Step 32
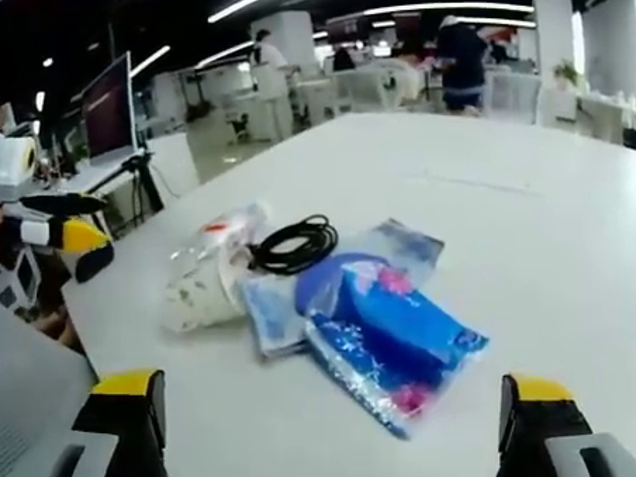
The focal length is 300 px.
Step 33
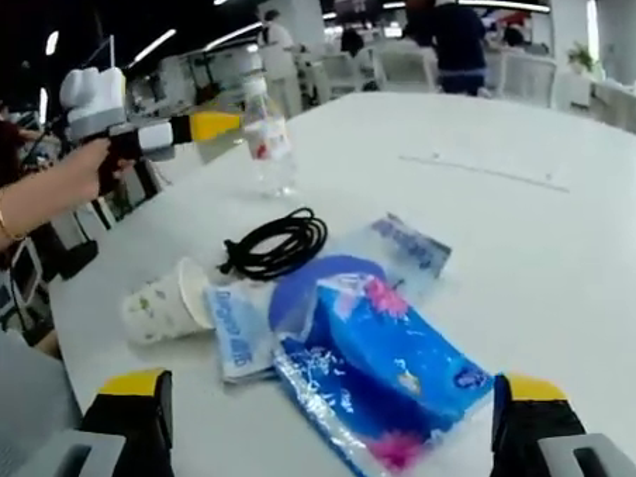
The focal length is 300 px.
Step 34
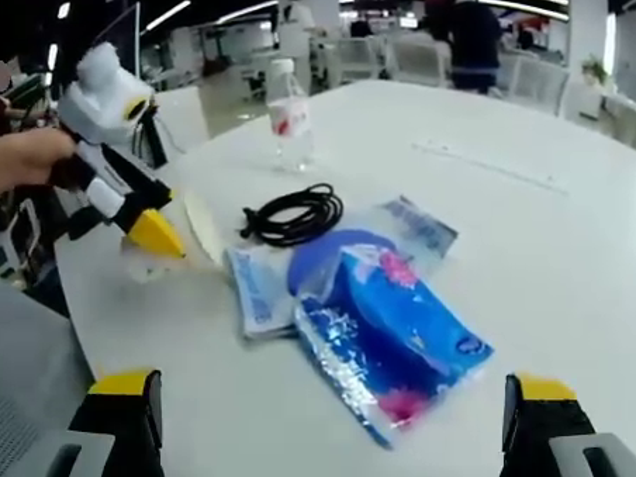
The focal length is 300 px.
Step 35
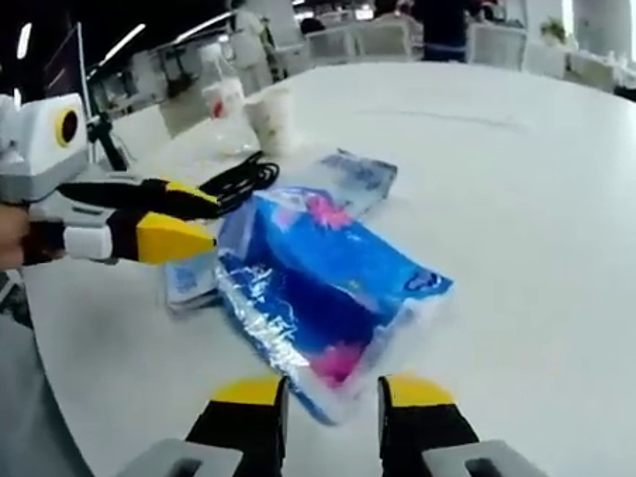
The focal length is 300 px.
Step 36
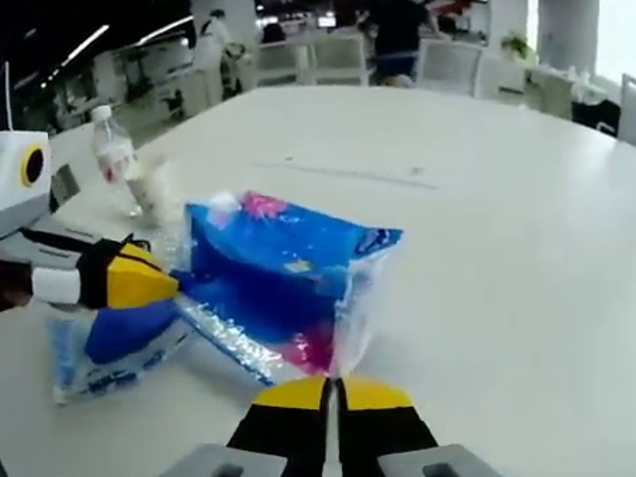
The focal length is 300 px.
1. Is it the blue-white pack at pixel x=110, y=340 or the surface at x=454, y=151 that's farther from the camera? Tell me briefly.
The surface at x=454, y=151 is the more distant one.
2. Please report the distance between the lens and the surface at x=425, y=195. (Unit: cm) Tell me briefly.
Its depth is about 34.8 centimeters.
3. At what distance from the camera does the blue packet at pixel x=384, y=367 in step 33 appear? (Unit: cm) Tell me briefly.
Looks like 16.3 centimeters.
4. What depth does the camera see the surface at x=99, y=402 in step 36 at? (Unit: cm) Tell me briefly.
The surface at x=99, y=402 in step 36 sits about 17.3 centimeters away.
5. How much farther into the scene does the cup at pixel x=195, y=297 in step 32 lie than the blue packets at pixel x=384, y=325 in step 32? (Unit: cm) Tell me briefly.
Around 5.1 centimeters deeper.
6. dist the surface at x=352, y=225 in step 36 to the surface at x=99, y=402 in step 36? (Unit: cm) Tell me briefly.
About 25.6 centimeters.
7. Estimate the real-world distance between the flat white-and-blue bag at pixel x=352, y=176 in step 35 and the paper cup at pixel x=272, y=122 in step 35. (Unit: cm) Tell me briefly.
roughly 15.0 centimeters
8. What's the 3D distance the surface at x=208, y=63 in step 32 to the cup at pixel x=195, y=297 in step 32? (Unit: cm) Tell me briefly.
About 563.4 centimeters.
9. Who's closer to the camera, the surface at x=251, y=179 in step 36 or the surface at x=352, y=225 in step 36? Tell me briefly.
The surface at x=352, y=225 in step 36 is nearer the lens.
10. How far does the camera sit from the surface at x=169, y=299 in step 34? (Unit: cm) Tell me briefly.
Somewhere near 28.2 centimeters.
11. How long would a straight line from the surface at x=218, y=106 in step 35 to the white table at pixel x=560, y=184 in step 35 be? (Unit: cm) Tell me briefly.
About 44.3 centimeters, straight-line.
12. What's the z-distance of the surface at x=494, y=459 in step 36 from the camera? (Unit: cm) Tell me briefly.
It's about 12.3 centimeters away.
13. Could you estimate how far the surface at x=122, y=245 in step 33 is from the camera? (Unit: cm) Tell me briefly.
About 44.0 centimeters.
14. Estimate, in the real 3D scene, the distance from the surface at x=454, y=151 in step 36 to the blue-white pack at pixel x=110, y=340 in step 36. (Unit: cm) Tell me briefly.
The distance is about 53.1 centimeters.
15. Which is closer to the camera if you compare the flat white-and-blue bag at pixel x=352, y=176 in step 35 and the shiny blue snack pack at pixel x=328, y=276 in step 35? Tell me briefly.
The shiny blue snack pack is the nearer one.
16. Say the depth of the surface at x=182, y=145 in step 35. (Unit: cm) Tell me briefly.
Around 56.5 centimeters.
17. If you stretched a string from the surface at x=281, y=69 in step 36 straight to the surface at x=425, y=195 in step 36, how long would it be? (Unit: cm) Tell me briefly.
About 280.7 centimeters, straight-line.
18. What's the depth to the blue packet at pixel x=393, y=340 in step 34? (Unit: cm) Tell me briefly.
About 18.4 centimeters from the camera.
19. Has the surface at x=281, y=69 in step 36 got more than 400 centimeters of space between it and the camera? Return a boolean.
false
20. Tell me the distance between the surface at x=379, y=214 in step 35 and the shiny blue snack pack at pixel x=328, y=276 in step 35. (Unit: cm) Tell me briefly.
10.6 centimeters
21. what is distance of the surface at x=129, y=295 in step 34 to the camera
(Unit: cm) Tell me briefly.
29.0 centimeters, roughly.
